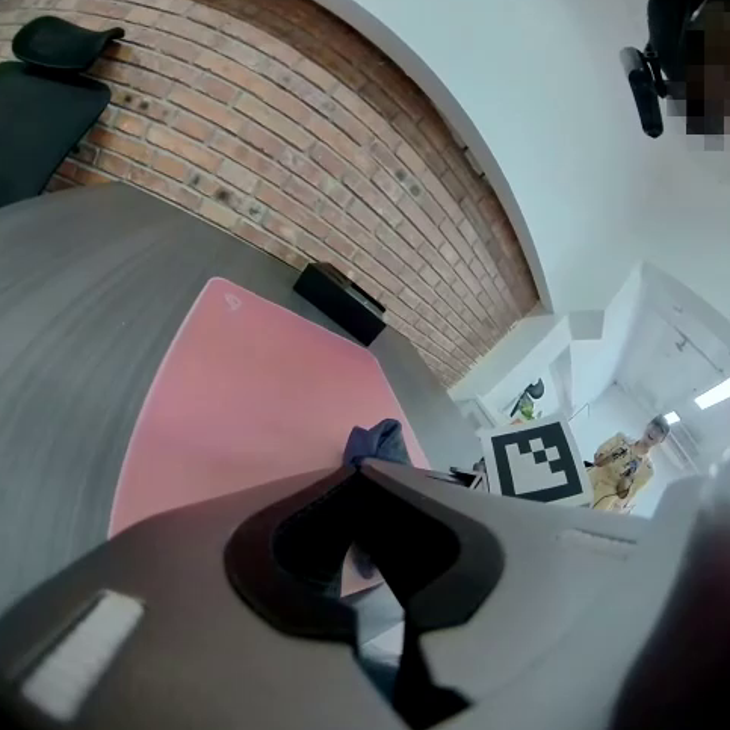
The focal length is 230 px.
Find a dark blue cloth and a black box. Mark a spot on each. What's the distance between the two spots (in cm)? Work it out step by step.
Dark blue cloth: at (384, 443), depth ≈ 22.6 cm
Black box: at (337, 295), depth ≈ 55.7 cm
Offset across the image ≈ 26.0 cm
Depth offset = 55.7 - 22.6 = 33.1 cm
Total distance = √(offset across the image² + depth offset²) = √(26.0² + 33.1²) = 42.1 cm
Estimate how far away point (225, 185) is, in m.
0.477
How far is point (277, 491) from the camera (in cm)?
7.7
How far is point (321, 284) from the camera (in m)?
0.550
